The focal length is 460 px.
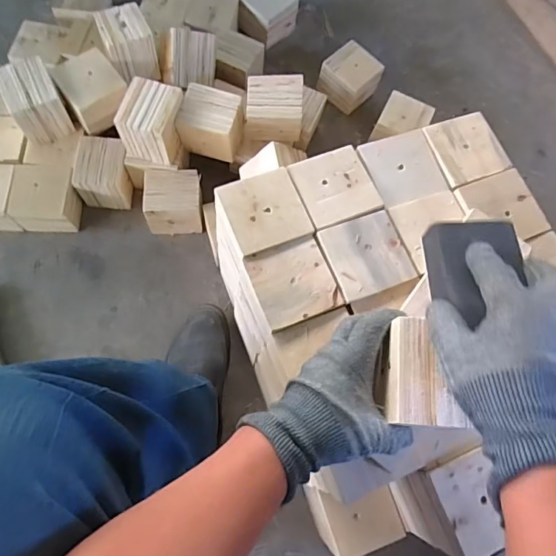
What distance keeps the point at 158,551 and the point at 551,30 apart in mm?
1264

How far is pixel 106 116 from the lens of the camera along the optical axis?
0.792 metres

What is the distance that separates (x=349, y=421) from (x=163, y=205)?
527mm

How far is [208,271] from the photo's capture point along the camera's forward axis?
2.733 ft

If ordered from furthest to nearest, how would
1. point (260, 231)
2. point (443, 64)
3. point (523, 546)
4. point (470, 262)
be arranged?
point (443, 64) → point (260, 231) → point (470, 262) → point (523, 546)

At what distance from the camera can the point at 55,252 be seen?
837mm

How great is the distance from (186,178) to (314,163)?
0.999 feet

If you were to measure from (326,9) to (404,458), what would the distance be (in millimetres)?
991

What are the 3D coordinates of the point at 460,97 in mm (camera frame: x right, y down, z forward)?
(400, -393, 1006)

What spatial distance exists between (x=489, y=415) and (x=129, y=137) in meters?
0.661

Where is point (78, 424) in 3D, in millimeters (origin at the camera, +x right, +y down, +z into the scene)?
(-137, 100, 315)

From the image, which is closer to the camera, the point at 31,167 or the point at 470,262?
the point at 470,262

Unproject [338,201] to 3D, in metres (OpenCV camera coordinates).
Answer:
(0.073, -0.092, 0.551)

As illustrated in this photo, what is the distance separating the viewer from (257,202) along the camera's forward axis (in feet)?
1.765

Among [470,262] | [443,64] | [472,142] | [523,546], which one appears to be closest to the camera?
[523,546]

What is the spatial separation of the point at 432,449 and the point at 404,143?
14.54 inches

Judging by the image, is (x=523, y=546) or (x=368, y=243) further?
(x=368, y=243)

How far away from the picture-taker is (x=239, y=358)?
0.778 meters

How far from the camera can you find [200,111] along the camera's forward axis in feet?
2.458

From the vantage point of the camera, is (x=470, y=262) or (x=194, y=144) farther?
(x=194, y=144)

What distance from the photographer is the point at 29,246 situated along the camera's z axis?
0.835 metres

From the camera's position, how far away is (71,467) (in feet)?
0.965

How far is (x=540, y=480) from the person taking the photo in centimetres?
27.1
